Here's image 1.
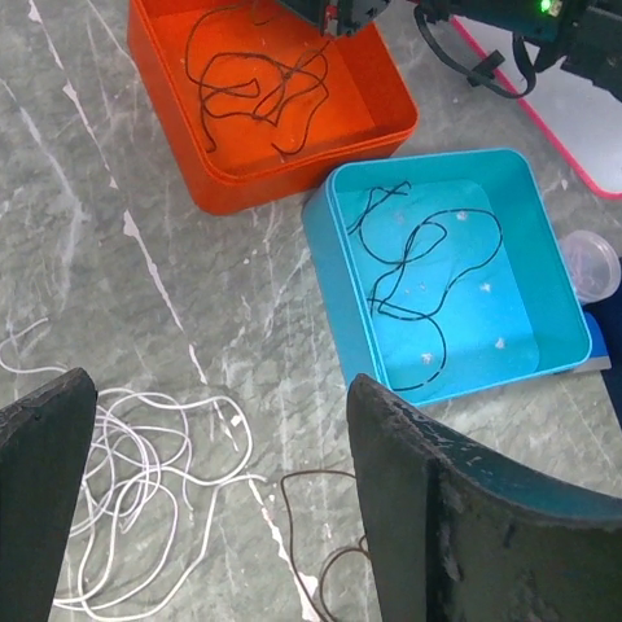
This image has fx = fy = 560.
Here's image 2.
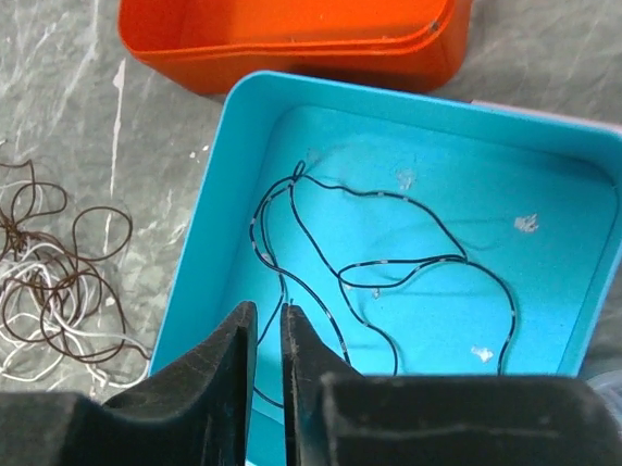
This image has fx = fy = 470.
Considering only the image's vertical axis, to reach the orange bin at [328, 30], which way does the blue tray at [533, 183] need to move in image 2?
up
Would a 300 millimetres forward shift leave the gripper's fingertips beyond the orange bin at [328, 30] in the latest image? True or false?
true
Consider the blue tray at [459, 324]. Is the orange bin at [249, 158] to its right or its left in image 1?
left
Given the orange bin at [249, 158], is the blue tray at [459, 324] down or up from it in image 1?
down
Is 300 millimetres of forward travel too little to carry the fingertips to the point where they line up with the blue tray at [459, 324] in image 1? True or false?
false
